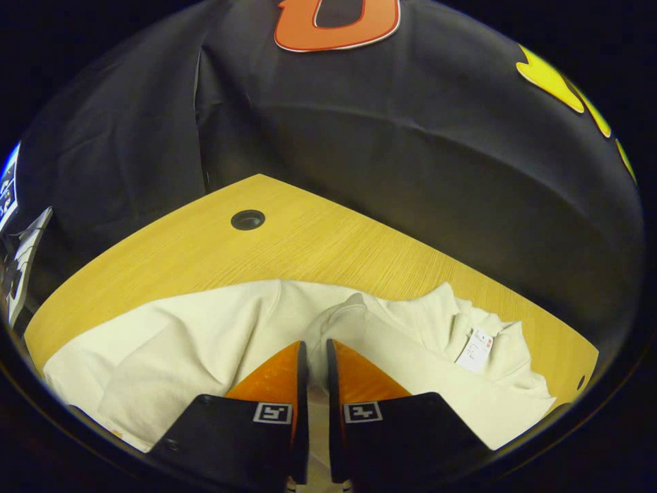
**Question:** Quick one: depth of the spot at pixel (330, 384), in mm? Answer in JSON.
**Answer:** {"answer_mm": 86}

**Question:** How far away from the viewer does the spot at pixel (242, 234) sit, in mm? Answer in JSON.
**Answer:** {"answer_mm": 306}

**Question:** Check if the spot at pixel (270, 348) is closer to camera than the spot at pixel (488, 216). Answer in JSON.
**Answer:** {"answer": true}

